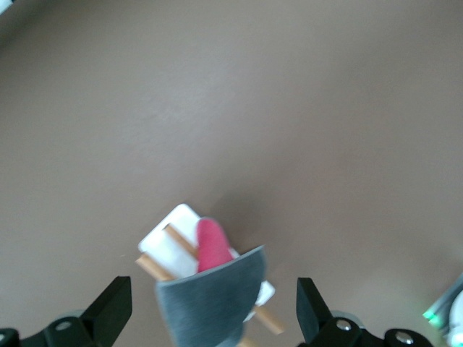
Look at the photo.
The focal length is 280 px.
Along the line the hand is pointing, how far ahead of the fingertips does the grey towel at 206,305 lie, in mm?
28 mm

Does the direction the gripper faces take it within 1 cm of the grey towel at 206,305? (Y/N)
N

